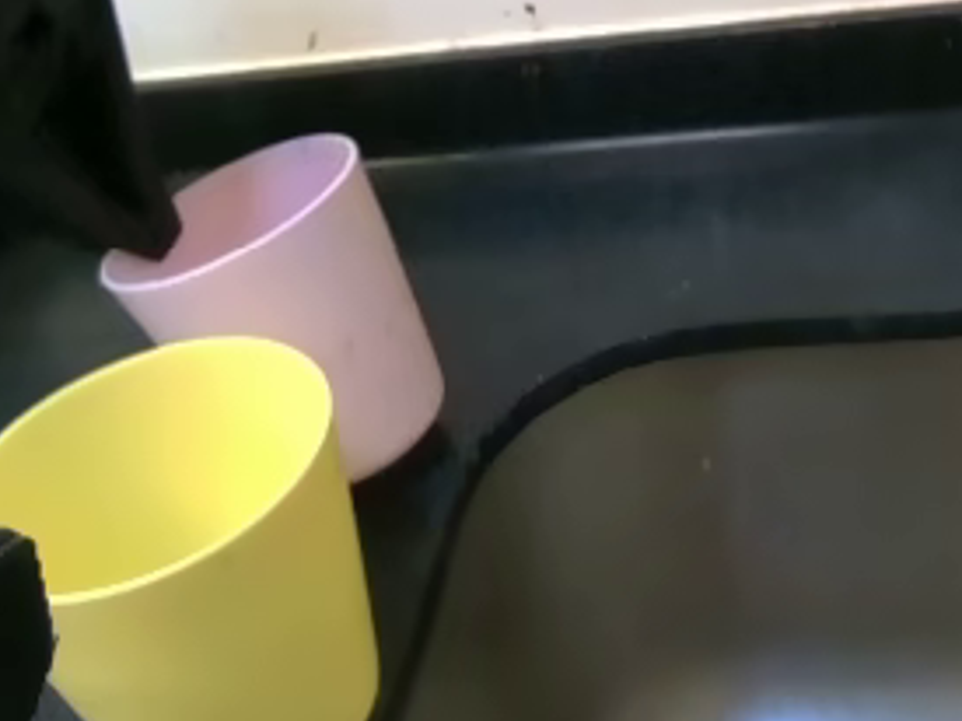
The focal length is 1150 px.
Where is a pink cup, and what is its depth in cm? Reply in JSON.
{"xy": [281, 271], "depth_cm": 29.2}
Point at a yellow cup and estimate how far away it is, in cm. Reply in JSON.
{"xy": [166, 481], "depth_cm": 26.8}
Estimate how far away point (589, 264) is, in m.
0.430
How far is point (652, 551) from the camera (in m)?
0.399
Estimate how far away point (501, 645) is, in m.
0.341
